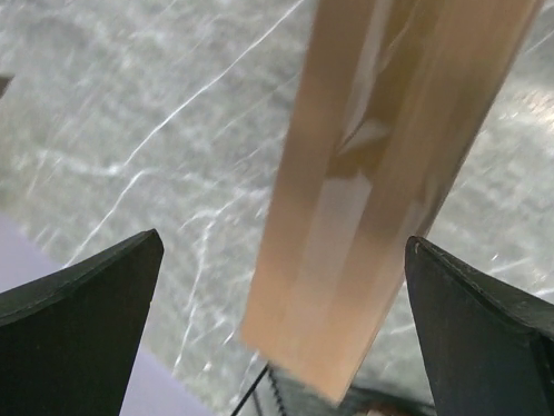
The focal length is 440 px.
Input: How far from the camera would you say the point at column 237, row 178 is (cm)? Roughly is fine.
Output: 43 cm
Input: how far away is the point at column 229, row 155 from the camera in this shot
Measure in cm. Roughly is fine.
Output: 43 cm
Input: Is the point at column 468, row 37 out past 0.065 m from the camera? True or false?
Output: True
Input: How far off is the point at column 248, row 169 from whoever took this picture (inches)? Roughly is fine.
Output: 17 in
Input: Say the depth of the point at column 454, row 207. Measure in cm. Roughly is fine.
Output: 33 cm
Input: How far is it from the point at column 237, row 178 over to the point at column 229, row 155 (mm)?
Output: 25 mm
